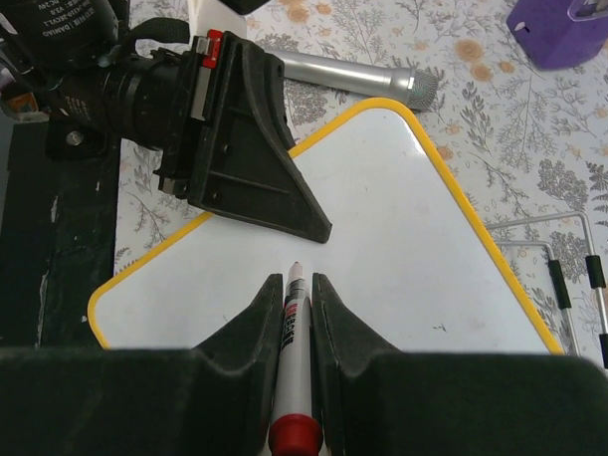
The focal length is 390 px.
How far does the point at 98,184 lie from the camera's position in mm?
444

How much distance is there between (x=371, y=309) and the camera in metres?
0.240

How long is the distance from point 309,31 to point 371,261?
1.383ft

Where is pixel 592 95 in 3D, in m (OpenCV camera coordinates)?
(0.383, -0.176, 0.516)

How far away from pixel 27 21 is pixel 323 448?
242mm

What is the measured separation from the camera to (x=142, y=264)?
0.279 metres

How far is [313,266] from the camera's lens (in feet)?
0.805

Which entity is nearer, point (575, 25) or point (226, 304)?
point (226, 304)

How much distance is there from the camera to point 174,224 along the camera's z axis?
42.7 cm

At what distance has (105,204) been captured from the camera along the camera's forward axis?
0.436m

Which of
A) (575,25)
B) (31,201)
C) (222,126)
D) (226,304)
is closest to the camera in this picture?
(222,126)

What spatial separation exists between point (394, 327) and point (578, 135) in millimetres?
423

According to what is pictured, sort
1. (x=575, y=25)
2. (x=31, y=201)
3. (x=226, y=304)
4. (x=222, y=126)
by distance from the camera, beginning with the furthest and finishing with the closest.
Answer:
(x=575, y=25)
(x=31, y=201)
(x=226, y=304)
(x=222, y=126)

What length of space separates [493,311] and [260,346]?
18.3 cm

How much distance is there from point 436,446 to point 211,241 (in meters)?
0.244

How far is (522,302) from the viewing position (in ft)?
0.706

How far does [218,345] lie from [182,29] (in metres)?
0.196

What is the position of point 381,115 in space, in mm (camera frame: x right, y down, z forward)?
(44, -63, 220)

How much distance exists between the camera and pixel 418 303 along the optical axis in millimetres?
233

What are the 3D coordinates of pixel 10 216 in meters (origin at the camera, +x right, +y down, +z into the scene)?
(-0.322, -0.013, 0.424)

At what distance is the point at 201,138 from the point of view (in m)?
0.225

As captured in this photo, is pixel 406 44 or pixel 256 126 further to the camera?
pixel 406 44

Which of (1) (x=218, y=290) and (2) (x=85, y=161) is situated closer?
(1) (x=218, y=290)
